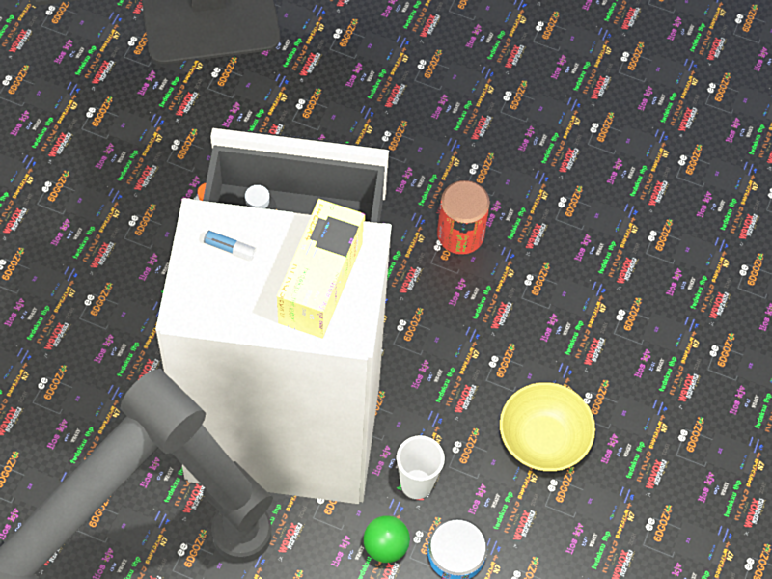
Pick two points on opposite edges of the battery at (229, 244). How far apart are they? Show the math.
Actual size ≈ 6.8 cm
Edges: (204, 235), (255, 254)
Size in pixels = √((255 - 204)² + (254 - 235)²) = 54 px
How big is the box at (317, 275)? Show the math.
Actual size ≈ 15.9 cm
Edges: (295, 329), (345, 208)
Size in pixels = √((345 - 295)² + (329 - 208)²) = 131 px
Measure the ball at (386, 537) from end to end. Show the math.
Actual size ≈ 6.5 cm
Edges: (386, 515), (386, 562)
Size in pixels = 562 - 515 = 47 px
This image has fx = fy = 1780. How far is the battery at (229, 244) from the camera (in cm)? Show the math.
Distance from the camera = focal length · actual size / size in pixels = 1780 · 6.8 / 54 = 224.1 cm
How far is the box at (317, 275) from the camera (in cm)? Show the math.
Distance from the camera = focal length · actual size / size in pixels = 1780 · 15.9 / 131 = 216.0 cm
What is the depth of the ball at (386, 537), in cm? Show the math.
Distance from the camera = focal length · actual size / size in pixels = 1780 · 6.5 / 47 = 246.2 cm
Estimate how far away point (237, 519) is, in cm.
240.4
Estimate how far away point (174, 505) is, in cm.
259.9
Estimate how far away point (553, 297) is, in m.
2.772
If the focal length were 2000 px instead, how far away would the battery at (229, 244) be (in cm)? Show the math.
Distance from the camera = focal length · actual size / size in pixels = 2000 · 6.8 / 54 = 251.9 cm
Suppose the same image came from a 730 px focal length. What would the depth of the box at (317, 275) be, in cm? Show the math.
Distance from the camera = focal length · actual size / size in pixels = 730 · 15.9 / 131 = 88.6 cm
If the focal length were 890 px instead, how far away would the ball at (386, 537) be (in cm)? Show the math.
Distance from the camera = focal length · actual size / size in pixels = 890 · 6.5 / 47 = 123.1 cm
